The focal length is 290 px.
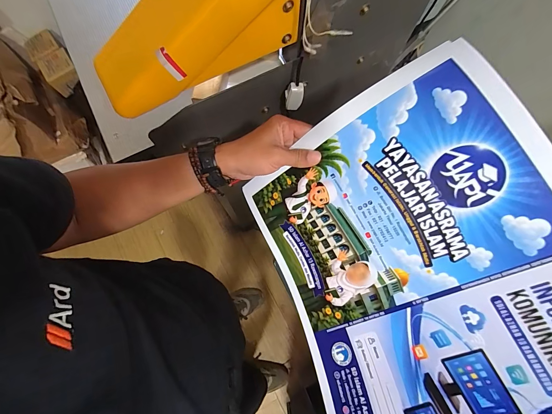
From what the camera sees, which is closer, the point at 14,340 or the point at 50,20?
the point at 14,340

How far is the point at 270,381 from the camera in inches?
45.47

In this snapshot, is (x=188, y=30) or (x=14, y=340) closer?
(x=14, y=340)

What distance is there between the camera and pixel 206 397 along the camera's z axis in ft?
1.018

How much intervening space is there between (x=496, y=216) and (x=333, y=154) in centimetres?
18.0

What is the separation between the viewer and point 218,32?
33.4 cm

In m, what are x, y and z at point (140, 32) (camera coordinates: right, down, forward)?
(-0.161, -0.207, 0.340)

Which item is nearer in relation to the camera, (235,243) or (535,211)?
(535,211)

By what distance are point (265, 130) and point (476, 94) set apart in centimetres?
22.4

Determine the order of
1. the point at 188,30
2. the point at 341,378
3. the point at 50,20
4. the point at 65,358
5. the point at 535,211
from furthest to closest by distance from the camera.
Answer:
1. the point at 50,20
2. the point at 341,378
3. the point at 188,30
4. the point at 535,211
5. the point at 65,358

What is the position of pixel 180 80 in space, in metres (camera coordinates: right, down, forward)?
(-0.120, -0.159, 0.360)

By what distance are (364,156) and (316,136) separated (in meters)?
0.069

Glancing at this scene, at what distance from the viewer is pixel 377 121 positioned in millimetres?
322

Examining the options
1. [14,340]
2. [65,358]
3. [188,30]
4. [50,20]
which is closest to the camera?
[14,340]

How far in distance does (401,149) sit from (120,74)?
13.68 inches

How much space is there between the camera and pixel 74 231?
346 mm

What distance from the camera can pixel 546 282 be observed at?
0.267 meters

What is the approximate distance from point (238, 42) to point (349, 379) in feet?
1.449

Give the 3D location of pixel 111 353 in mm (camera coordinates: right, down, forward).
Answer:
(-123, 109, 213)

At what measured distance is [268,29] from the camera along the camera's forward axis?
369 millimetres

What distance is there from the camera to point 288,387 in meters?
1.186

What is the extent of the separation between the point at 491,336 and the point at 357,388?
0.517ft

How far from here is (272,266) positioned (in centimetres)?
132.2
